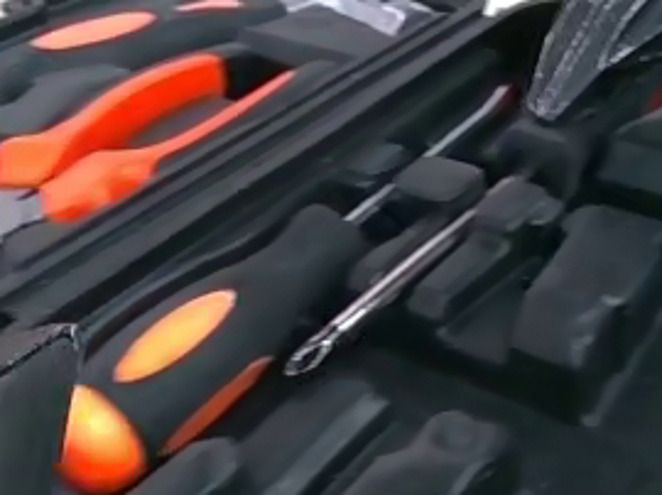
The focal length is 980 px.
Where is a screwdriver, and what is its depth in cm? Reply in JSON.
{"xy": [182, 366], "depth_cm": 17.8}
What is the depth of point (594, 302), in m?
0.19
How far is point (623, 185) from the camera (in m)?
0.24
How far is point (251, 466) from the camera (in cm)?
16.5
